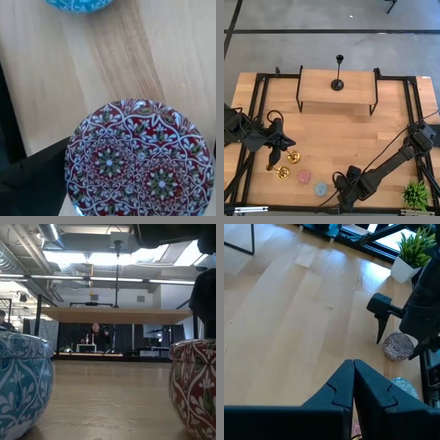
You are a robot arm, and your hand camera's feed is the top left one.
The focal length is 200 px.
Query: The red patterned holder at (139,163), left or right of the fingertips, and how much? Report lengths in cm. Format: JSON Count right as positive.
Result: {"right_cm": -0.6}
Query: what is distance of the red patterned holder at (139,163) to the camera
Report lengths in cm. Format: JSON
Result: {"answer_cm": 8.3}
